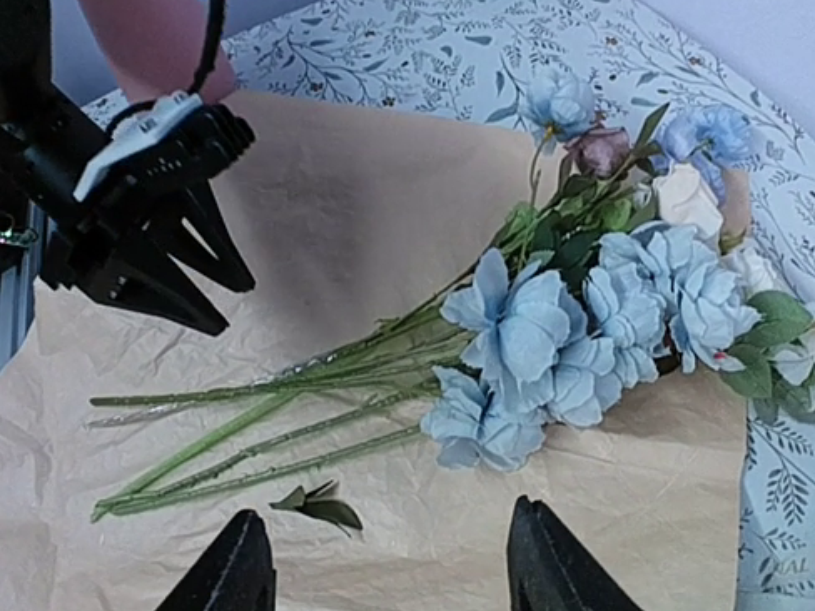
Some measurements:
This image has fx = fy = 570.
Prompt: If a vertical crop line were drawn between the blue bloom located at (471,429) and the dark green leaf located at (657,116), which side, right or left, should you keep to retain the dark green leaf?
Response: Right

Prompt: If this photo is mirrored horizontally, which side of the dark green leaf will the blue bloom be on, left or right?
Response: Right

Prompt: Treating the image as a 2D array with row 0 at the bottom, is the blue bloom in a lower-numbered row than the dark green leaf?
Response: Yes

